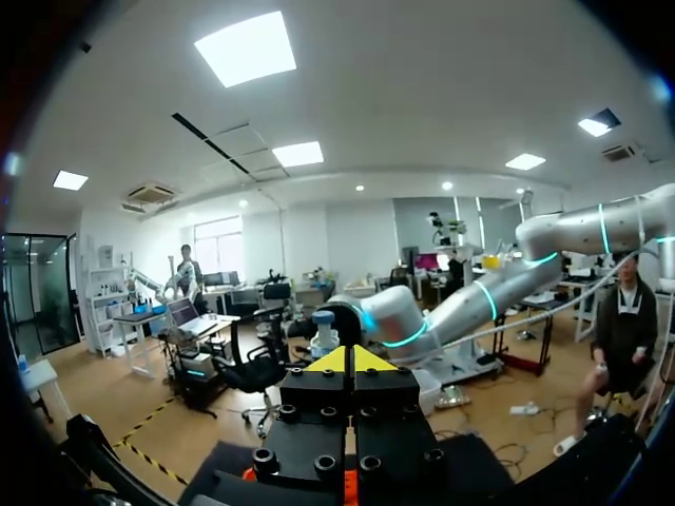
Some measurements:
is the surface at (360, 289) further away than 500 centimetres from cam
nope
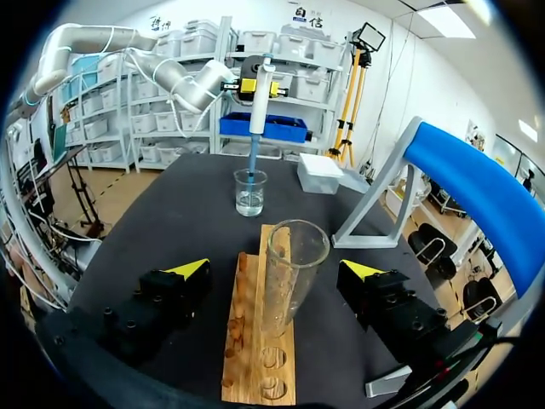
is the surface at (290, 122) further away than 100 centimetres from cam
yep
